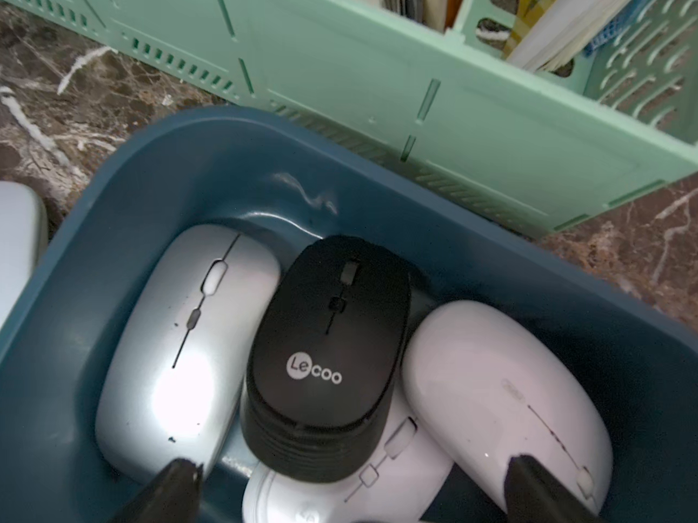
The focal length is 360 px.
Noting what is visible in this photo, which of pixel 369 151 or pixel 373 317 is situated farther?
pixel 369 151

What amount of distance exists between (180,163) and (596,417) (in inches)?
7.73

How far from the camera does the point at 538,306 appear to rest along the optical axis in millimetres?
152

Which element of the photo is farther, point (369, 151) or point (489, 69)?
point (369, 151)

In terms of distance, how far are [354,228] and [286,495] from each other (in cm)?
10.8

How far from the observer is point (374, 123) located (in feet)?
0.527

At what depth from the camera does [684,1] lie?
0.470 feet

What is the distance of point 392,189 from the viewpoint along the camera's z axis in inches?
4.95

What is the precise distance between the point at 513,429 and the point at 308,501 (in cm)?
8.4

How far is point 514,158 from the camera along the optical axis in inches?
5.57

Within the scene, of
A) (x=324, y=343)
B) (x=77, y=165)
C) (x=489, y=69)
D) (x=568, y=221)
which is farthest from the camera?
(x=77, y=165)

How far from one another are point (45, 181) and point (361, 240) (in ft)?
0.547

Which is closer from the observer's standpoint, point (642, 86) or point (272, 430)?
point (272, 430)

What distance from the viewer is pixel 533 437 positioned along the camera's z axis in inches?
5.45

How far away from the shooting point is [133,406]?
14.9 centimetres

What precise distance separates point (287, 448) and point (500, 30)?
0.229 m

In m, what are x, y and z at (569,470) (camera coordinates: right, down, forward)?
(0.087, 0.077, 0.142)

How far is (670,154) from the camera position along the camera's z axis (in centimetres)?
11.0

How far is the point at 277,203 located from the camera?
0.179 m

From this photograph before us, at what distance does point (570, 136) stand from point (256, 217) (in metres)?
0.137

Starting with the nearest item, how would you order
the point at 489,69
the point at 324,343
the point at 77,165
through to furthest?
the point at 489,69
the point at 324,343
the point at 77,165

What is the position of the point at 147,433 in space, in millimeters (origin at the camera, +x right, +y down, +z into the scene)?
(-84, 67, 149)

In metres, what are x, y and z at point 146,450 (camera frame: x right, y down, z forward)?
(-0.085, 0.074, 0.150)
